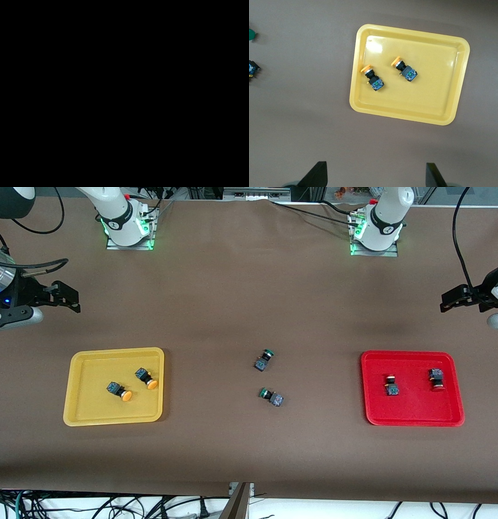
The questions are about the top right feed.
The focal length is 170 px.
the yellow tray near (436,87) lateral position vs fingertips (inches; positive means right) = 6.5
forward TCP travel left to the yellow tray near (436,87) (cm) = 38.3
